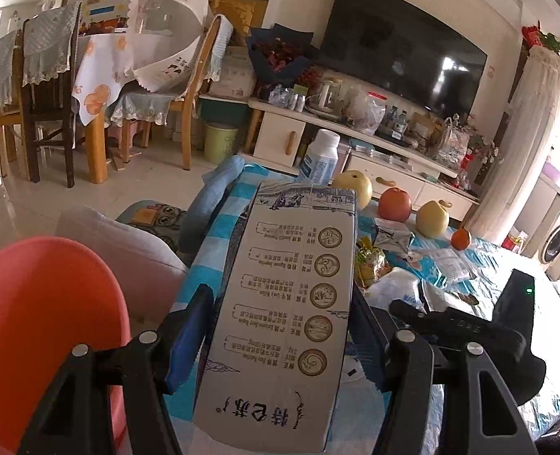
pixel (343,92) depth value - 1342 mm
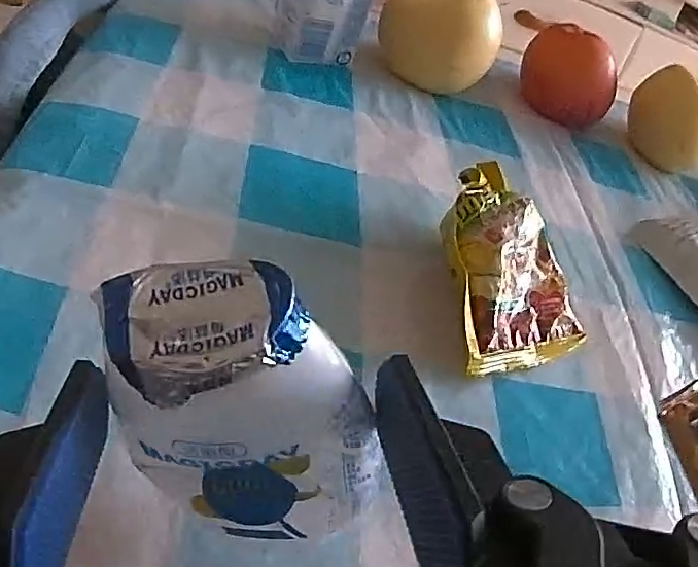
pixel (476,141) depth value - 377 mm
